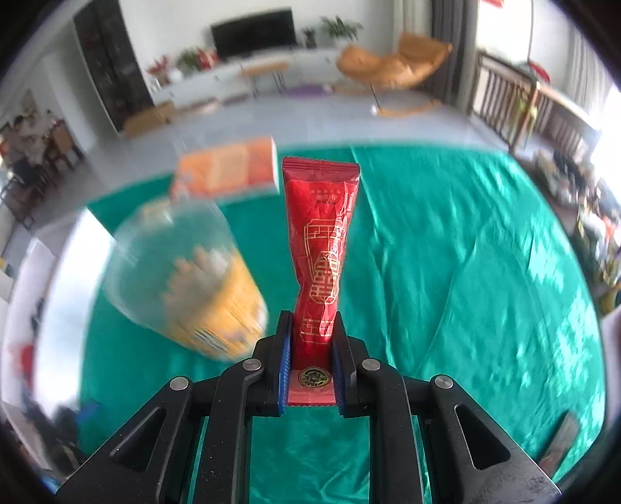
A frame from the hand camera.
### Where in the image can you see the red packet?
column 320, row 248

### Could you estimate how far the green cloth near column 446, row 271 is from the camera? Reply in plain English.
Roughly 11.0 in from the viewpoint.

